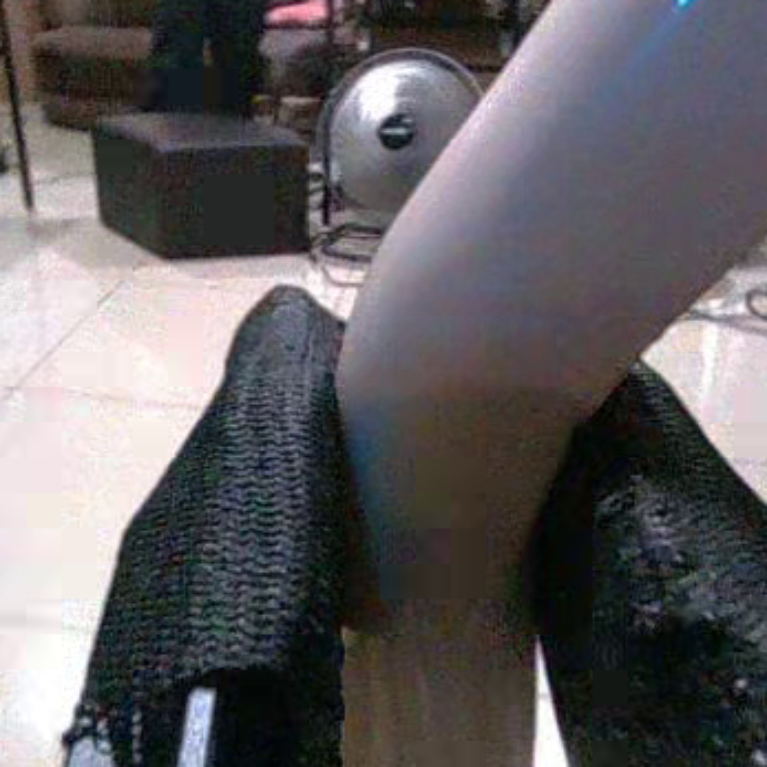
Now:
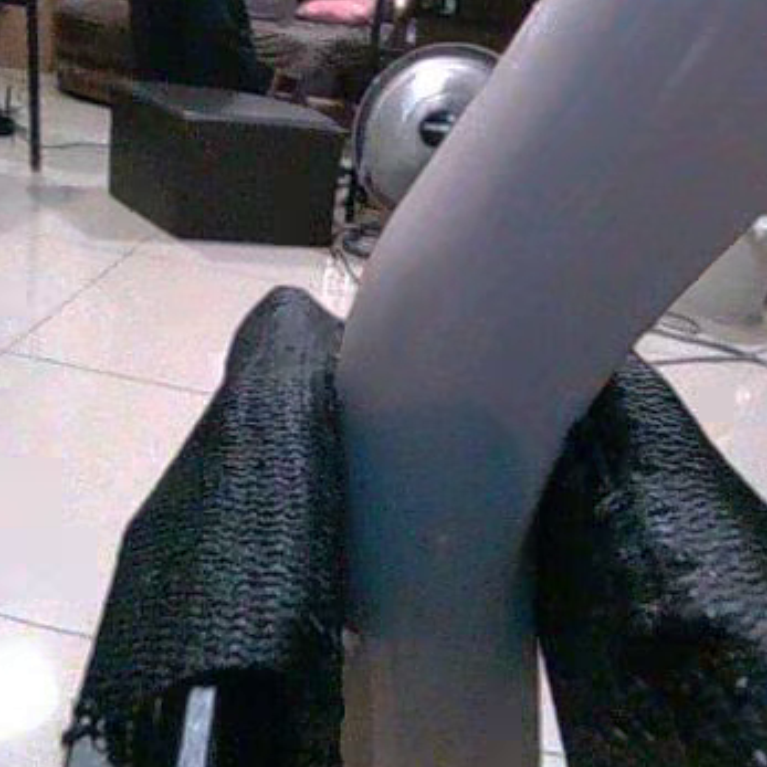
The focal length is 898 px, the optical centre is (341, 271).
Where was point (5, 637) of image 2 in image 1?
[40, 641]
